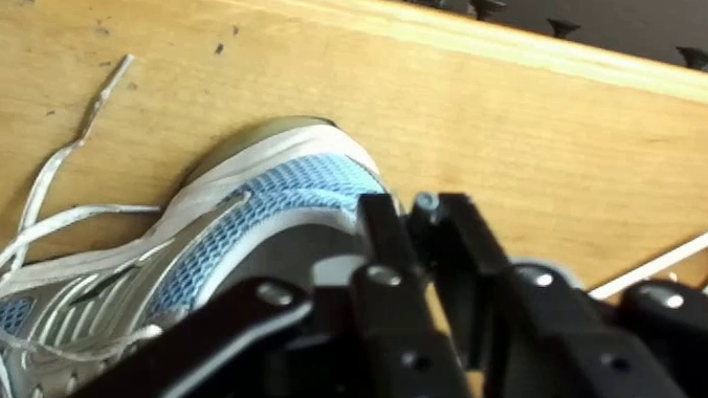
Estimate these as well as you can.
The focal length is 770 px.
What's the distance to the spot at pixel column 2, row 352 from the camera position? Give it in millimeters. 305 millimeters
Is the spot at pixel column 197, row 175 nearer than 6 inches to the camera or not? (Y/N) N
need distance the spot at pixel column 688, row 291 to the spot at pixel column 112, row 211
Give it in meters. 0.289 meters
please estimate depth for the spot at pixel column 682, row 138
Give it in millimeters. 475 millimeters
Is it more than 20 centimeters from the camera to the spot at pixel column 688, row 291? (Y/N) N
